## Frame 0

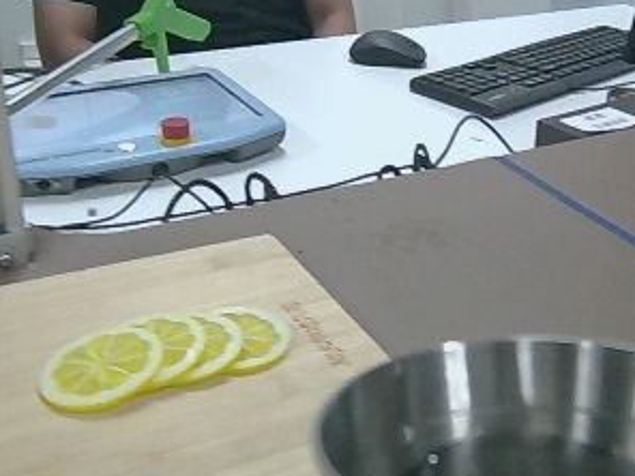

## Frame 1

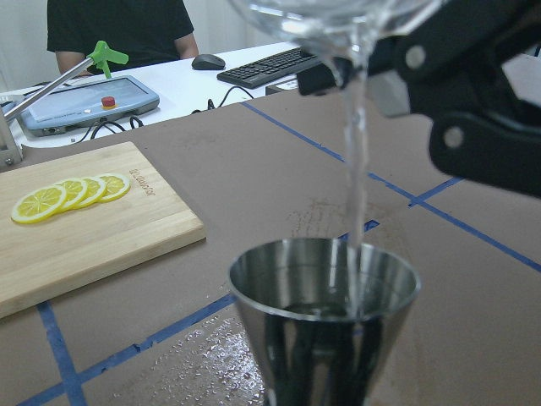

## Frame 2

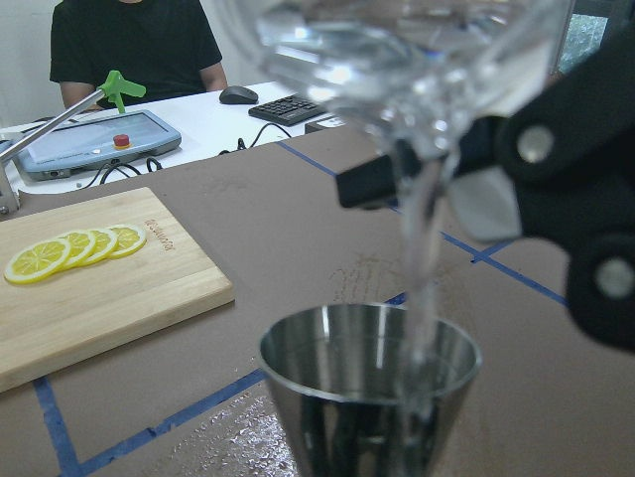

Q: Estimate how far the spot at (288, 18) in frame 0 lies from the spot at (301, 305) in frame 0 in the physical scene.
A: Best guess: 1173 millimeters.
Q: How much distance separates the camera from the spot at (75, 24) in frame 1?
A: Depth: 1337 millimeters.
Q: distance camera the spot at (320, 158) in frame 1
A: The depth is 614 millimeters.
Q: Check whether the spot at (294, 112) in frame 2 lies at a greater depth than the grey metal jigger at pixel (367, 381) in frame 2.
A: Yes.
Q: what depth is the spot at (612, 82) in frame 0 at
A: Roughly 1311 millimeters from the viewpoint.
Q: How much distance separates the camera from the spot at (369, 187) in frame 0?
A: The depth is 752 millimeters.
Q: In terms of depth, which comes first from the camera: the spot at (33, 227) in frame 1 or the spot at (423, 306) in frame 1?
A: Pretty sure it's the spot at (423, 306) in frame 1.
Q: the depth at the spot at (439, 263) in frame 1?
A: I'd estimate 405 millimeters.
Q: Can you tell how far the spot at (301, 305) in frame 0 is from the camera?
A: Looks like 566 millimeters.
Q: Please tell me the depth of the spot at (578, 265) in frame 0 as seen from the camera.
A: 642 millimeters.
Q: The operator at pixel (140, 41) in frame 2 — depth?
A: The depth is 1406 millimeters.
